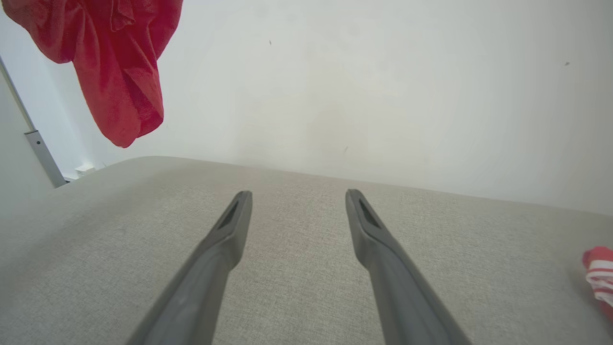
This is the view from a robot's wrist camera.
Given the spot at (502, 77) and the spot at (310, 42), the farther one from the lens is the spot at (310, 42).
From the lens, the spot at (544, 34) is about 15 inches away.
In the depth comparison of the spot at (206, 220) and the spot at (345, 147), the closer one is the spot at (206, 220).
The spot at (558, 132) is at a depth of 17 inches.
Seen from the camera, the spot at (269, 318) lies at a depth of 8 inches.
Taking depth into account, the spot at (269, 318) and the spot at (502, 77) are 22 inches apart.
The distance separating the spot at (558, 132) and the spot at (345, 147) is roughly 16 inches.
